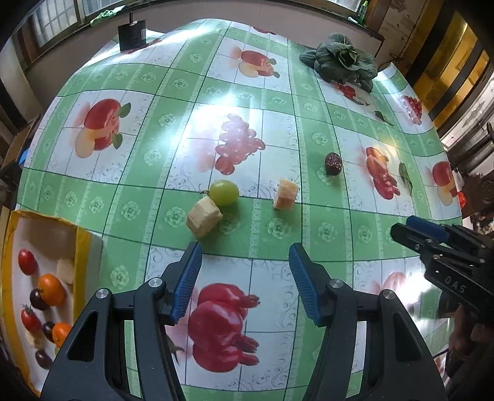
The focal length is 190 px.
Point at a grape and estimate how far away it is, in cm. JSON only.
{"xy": [224, 193], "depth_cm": 16.6}
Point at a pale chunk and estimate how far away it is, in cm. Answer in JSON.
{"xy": [204, 216], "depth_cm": 14.7}
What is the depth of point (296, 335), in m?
0.138
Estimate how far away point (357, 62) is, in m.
0.270
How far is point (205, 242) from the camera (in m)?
0.167
